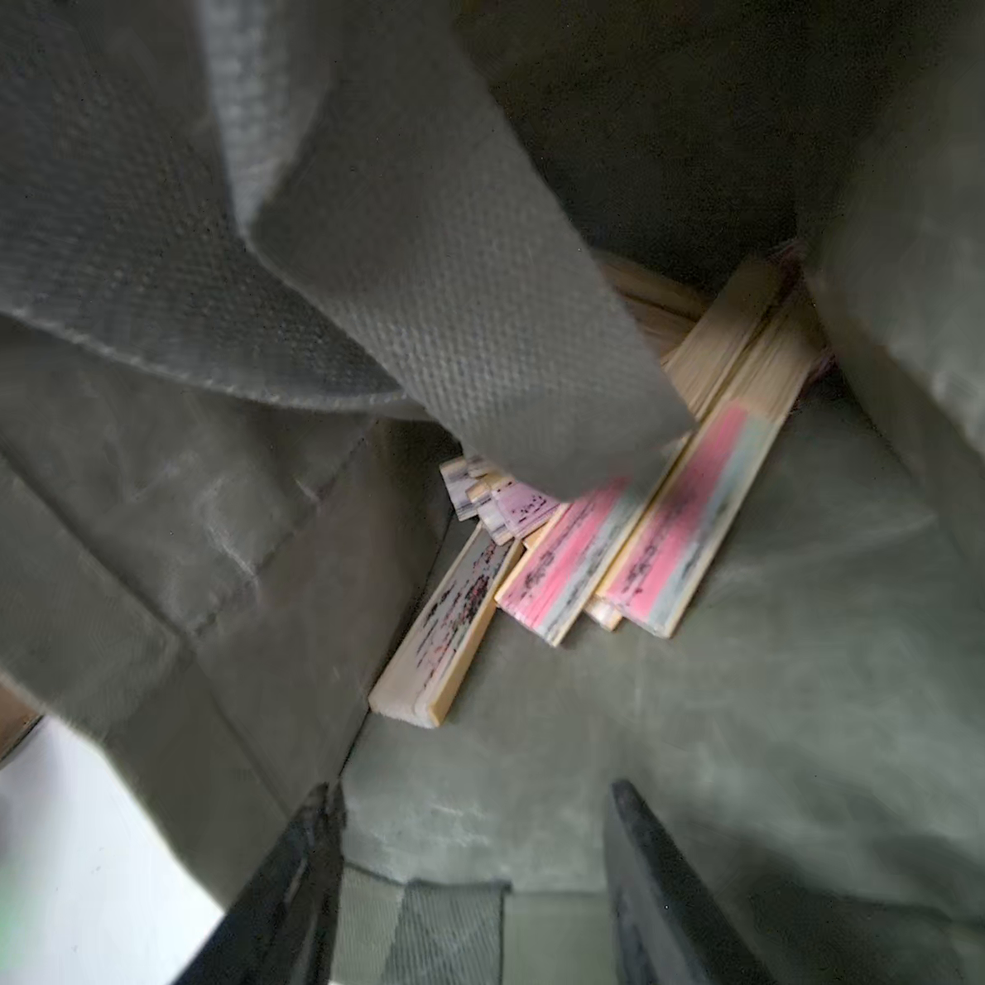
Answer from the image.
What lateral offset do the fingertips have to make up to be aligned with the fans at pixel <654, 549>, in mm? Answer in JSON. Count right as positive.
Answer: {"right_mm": 77}
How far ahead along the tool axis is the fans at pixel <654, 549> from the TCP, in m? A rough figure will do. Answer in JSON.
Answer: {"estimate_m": 0.14}
